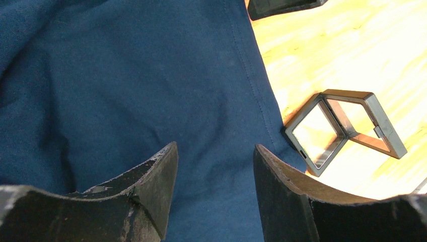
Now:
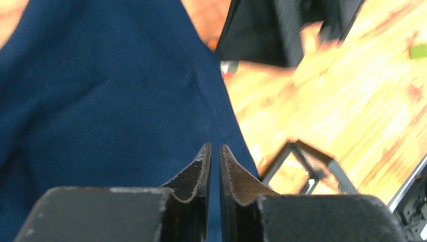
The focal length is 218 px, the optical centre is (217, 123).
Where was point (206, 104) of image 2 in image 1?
[232, 38]
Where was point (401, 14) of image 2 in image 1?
out of view
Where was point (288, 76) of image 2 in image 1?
[319, 25]
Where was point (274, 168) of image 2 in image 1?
[299, 117]
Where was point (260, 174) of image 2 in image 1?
[284, 122]
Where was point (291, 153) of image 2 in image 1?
[318, 104]
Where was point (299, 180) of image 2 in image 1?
[326, 138]
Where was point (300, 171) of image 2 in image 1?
[327, 127]
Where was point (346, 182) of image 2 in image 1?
[385, 123]
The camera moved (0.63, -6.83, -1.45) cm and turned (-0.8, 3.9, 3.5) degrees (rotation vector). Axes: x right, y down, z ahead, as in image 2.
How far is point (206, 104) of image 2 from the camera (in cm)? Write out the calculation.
Same point in image 1: (232, 38)
Lens distortion: small
Without the rotation = (232, 38) rotated by (0.8, -3.9, -3.5) degrees = (212, 34)
Disparity in y = 34 − 104 = -70 px
Pixels from centre = 34 − 123 = -89 px
Depth = (focal length × move down − pixels from centre × move ahead) ÷ disparity = (218 × (-6.83) − (-89) × (-1.45)) ÷ (-70) = (-1488.94 − 129.05) ÷ (-70) = -1617.99 ÷ (-70) = 23.1 cm
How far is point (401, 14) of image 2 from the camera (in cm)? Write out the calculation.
Same point in image 1: out of view, so can't triangulate
Depth ≈ 38.1 cm
